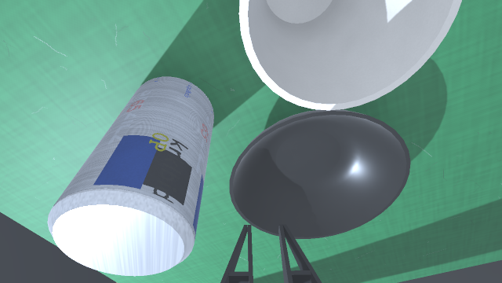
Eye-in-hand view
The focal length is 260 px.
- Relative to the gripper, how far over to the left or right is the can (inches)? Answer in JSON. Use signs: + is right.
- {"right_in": -2.1}
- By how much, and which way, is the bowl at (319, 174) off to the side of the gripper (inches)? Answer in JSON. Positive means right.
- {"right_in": 2.6}
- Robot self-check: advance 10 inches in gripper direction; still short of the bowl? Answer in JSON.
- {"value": false}
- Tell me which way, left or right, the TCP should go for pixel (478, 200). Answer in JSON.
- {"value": "right"}
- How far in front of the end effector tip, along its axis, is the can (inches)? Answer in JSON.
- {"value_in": 0.2}
